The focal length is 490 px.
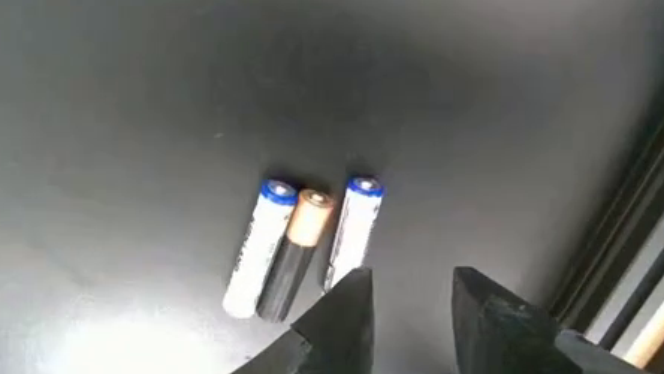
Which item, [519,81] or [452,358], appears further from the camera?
[452,358]

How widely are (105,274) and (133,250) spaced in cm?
1.2

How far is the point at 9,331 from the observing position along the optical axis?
0.149 m

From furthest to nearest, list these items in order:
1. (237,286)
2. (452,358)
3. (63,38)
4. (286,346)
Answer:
(452,358) → (237,286) → (63,38) → (286,346)

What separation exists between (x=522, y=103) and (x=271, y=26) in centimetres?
7.0

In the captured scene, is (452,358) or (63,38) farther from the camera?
(452,358)

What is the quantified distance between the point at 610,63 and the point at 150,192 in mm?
130

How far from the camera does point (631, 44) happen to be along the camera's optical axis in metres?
0.127

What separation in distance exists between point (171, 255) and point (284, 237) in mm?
34

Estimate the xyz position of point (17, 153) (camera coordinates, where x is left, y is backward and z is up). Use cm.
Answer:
(7.9, -12.7, 0.8)

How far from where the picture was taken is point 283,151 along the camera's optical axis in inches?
5.17

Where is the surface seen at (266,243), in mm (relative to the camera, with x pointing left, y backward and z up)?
(18, -135, -16)

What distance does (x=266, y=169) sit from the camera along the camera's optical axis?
0.134 metres

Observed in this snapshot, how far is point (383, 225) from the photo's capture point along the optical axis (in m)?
0.144

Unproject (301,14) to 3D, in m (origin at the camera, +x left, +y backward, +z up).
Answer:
(0.007, -0.117, 0.041)

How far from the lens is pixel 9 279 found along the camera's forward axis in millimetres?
141

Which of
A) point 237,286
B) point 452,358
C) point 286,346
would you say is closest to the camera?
point 286,346

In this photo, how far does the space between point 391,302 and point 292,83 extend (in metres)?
0.078

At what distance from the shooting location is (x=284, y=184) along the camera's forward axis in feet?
0.435

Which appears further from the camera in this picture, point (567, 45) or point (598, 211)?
point (598, 211)

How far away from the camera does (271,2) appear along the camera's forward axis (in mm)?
116

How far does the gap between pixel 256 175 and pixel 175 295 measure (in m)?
0.047

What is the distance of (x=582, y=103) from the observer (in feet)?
0.438
